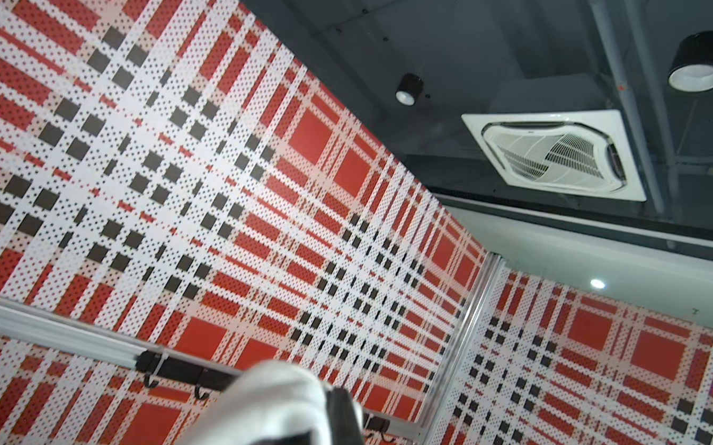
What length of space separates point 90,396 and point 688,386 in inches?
40.23

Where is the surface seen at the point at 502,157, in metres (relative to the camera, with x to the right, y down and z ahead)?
(1.105, -0.476, 2.899)

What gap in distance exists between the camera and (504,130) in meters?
2.591

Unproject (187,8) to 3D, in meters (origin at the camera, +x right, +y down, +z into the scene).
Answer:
(-0.233, -0.275, 0.456)

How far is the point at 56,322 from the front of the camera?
1.344 ft

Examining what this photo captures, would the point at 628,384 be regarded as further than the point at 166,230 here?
Yes

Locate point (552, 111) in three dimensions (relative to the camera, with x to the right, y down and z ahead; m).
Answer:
(1.158, -0.630, 2.278)

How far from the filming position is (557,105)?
228.0cm

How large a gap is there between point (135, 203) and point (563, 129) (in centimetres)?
246.2

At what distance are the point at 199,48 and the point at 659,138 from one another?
9.132 ft

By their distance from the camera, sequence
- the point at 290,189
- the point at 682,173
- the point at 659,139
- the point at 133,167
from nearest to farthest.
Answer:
the point at 133,167 → the point at 290,189 → the point at 659,139 → the point at 682,173

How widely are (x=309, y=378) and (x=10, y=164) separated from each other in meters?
0.488

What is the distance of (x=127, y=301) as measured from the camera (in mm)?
481

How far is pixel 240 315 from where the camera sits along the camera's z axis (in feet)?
1.963

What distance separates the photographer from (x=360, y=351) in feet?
2.630

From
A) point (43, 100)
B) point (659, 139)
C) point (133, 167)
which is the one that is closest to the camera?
point (43, 100)

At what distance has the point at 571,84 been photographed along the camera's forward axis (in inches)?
90.02

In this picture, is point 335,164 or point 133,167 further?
point 335,164

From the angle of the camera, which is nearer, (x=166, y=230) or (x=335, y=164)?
(x=166, y=230)

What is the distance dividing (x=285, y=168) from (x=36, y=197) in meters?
0.342

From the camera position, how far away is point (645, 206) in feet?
9.203

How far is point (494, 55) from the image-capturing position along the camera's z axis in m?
3.054

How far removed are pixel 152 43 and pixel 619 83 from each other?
2.193 meters
